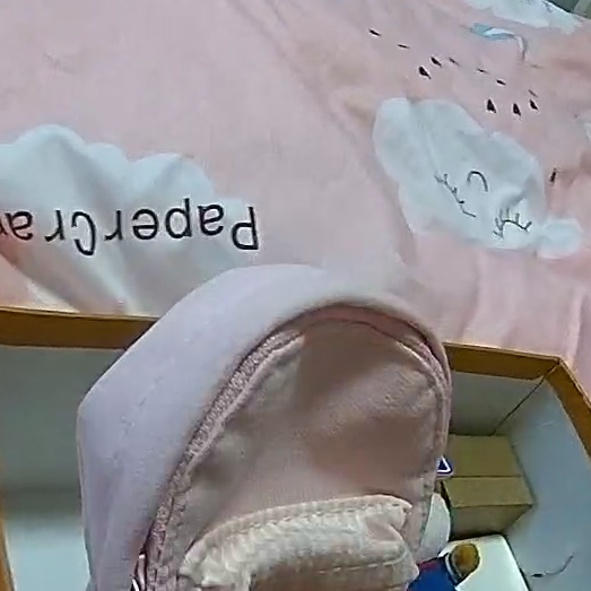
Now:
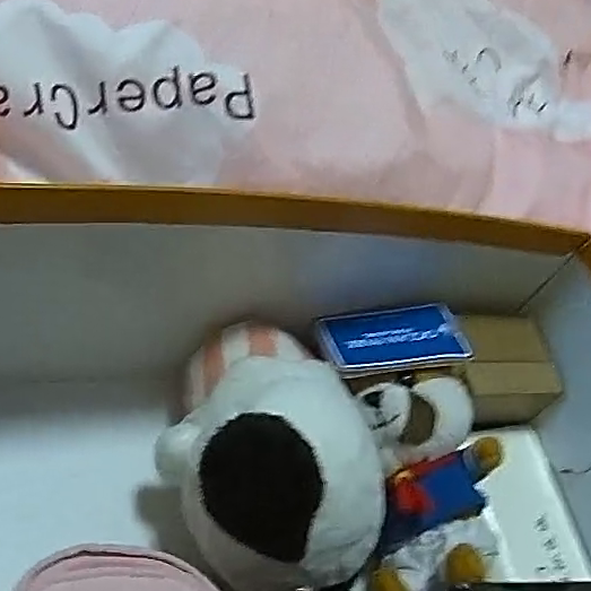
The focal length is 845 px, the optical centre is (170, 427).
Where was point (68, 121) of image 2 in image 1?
[86, 247]
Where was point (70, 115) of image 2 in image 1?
[89, 242]
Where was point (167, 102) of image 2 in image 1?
[179, 231]
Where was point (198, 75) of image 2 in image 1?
[207, 206]
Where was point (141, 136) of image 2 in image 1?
[154, 263]
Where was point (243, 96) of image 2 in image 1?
[248, 227]
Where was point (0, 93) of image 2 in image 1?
[24, 218]
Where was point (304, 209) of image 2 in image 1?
hidden
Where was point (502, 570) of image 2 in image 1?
out of view
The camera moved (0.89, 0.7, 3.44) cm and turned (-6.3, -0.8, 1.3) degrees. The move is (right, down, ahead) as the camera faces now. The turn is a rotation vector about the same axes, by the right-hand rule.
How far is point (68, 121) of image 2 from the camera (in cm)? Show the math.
In image 1: (86, 247)
Lens distortion: too large to triangulate
Estimated depth: about 39.4 cm
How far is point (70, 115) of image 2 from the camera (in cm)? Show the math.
In image 1: (89, 242)
Lens distortion: too large to triangulate
Estimated depth: about 39.3 cm
